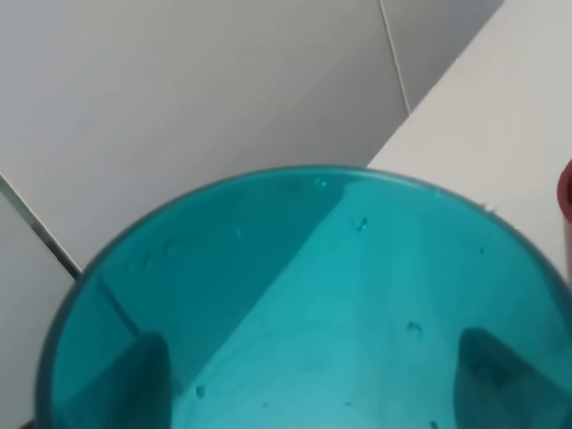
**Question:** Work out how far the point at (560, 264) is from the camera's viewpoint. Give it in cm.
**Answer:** The point at (560, 264) sits about 29.7 centimetres away.

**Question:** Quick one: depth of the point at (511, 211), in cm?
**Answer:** Close to 34.2 centimetres.

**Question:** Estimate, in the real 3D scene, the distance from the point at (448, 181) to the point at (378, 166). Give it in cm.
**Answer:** I get 6.3 centimetres.

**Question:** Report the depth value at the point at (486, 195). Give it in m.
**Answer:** Approximately 0.362 metres.

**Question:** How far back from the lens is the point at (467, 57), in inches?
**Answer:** 20.5 inches or so.

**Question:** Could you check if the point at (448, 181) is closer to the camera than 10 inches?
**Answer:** No

